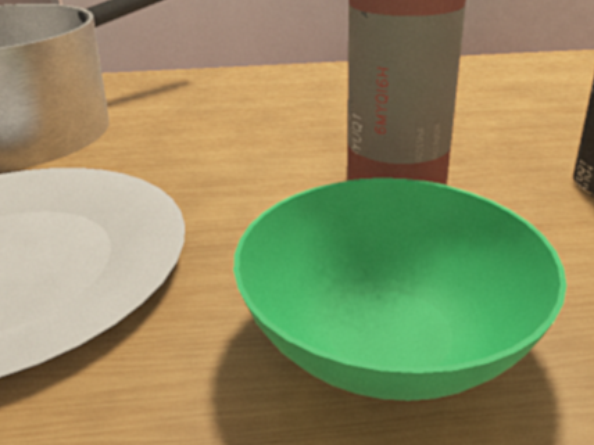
Looking at this photo, what's the depth of the bowl @ x=399, y=286? Roughly is fine. -> 40 cm
I need the actual distance from the pot @ x=10, y=85 to the plate @ x=7, y=273, not the on-screen one. Roughly is fine. -> 20 cm
What is the distance between the camera and the plate @ x=7, y=273? Roughly is fine. -> 43 cm
closer one? point x=368, y=264 / the pot @ x=10, y=85 -> Point x=368, y=264
distance from camera to point x=378, y=99? Roughly is fine. -> 45 cm
I want to know how far point x=389, y=293 is from the camera. Roughly is fine. -> 40 cm
Given 10 cm, is point x=239, y=286 nearer the camera than that? -> No
Estimate depth: point x=31, y=18. Roughly is fine. -> 68 cm
